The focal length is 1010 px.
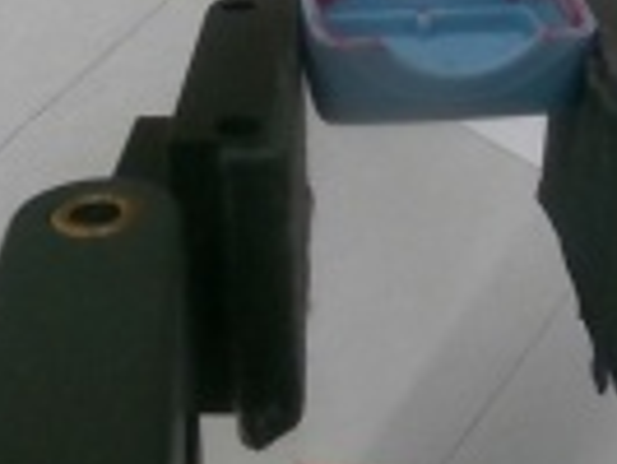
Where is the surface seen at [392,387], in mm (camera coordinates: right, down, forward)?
(12, 22, 144)

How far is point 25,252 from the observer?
71 mm

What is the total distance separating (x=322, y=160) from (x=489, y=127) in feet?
0.092

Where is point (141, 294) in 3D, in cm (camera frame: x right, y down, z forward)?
(-1.1, 0.4, 6.7)

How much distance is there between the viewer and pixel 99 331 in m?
0.064

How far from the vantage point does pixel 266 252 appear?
7.9 centimetres

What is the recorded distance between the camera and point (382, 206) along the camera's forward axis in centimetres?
15.9

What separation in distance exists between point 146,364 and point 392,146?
0.108 metres

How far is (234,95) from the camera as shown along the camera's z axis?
3.29 inches

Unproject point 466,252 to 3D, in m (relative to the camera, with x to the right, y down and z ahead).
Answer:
(0.024, 0.003, 0.153)

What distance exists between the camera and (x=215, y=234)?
0.079 m

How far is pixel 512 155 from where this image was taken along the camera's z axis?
0.161 metres

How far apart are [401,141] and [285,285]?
0.290 ft

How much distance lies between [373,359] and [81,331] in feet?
0.285

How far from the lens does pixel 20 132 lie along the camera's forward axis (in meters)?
0.174

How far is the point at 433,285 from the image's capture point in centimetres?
15.1
